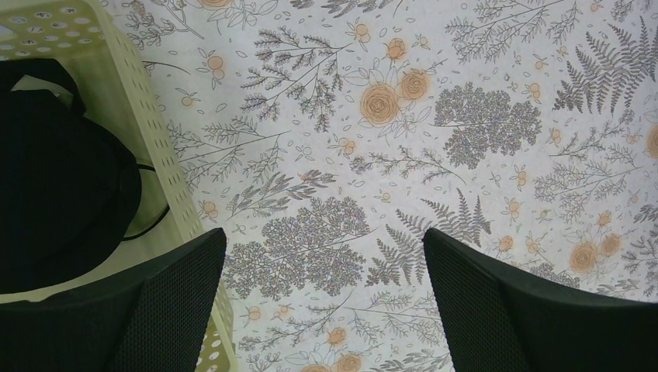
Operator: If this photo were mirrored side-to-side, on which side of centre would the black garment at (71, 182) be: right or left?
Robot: right
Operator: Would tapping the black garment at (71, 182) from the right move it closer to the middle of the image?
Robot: no
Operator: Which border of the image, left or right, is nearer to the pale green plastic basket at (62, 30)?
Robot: left
